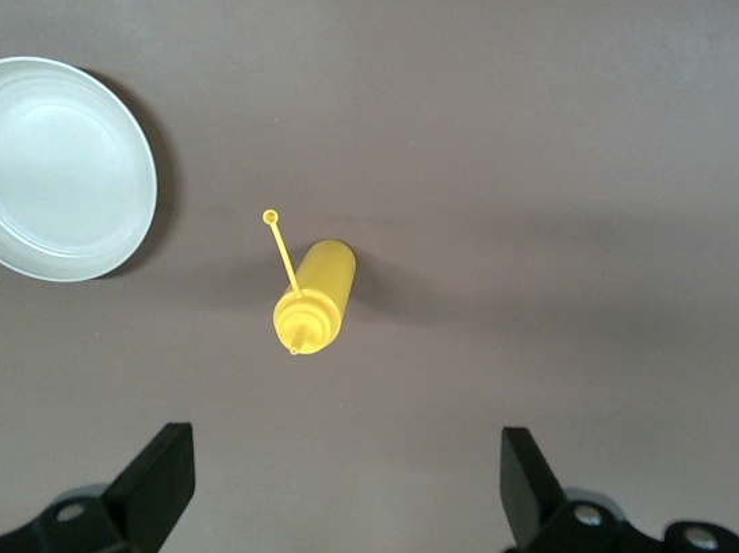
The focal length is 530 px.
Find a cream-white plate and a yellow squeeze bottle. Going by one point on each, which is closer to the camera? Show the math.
Cream-white plate: at (53, 179), depth: about 47.9 cm
Yellow squeeze bottle: at (309, 313), depth: about 35.4 cm
Compare the depths: 35.4 < 47.9
Closer: yellow squeeze bottle
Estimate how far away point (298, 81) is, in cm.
45.7
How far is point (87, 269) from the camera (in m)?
0.488
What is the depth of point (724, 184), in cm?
47.3
